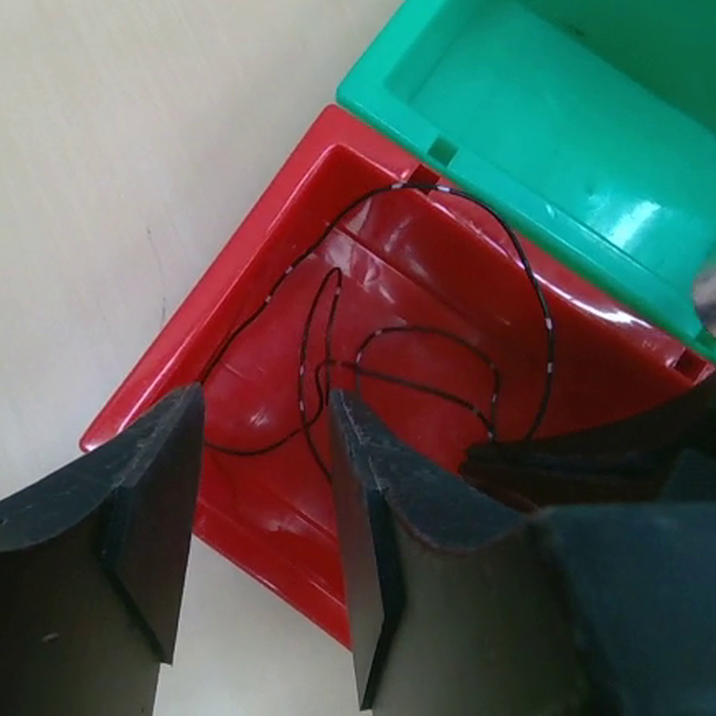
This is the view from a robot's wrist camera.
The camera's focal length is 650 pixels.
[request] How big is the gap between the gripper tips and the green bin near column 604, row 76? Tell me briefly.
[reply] Straight-line range from the fingertips to the green bin near column 604, row 76: 21.1 cm.
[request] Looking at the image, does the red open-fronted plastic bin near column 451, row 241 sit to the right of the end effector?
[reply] Yes
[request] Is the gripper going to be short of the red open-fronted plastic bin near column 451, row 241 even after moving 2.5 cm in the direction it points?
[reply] Yes
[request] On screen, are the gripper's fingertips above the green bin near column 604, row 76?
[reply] No.
